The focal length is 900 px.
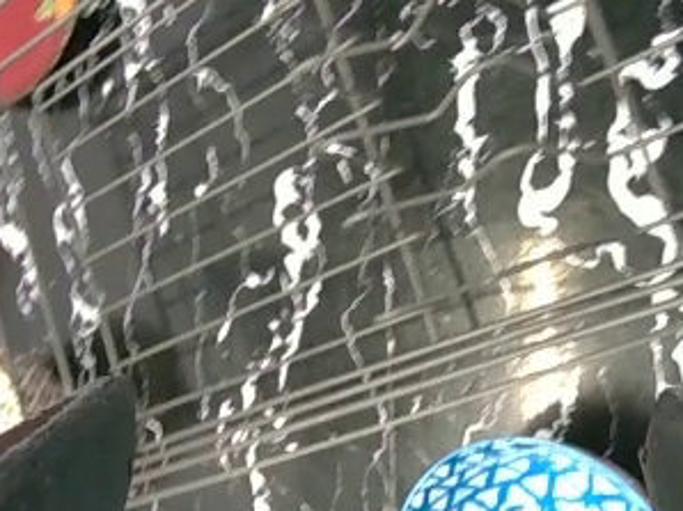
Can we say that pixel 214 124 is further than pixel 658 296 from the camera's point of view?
Yes

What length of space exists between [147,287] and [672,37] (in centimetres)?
30.3

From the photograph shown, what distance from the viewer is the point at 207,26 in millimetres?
471

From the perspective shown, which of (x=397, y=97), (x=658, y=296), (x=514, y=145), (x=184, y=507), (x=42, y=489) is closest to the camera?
(x=42, y=489)

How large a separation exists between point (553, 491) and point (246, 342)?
19.0 cm

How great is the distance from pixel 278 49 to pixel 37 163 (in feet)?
0.62

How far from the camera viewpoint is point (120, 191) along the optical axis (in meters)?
0.51

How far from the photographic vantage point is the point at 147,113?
499 millimetres

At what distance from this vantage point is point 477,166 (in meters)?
0.39

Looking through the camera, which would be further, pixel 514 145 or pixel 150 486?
pixel 150 486

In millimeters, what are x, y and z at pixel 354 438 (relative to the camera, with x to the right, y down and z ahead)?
(6, 89, 432)

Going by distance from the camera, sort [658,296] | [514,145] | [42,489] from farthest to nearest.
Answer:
[514,145], [658,296], [42,489]

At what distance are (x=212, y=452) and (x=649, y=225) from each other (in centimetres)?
26.2

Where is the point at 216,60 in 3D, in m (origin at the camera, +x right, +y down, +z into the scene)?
(-0.064, -0.100, 0.469)

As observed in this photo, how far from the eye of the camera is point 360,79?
1.382 feet

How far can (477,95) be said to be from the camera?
0.39 meters

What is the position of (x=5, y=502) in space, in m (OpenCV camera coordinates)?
(-0.038, 0.028, 0.102)

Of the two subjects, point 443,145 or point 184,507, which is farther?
point 184,507

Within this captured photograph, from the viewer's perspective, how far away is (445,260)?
1.311ft

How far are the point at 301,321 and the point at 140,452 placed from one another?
0.459 feet

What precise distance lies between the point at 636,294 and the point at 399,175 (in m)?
0.12

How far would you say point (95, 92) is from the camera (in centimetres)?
52.0

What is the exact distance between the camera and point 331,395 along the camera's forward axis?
43.8 cm
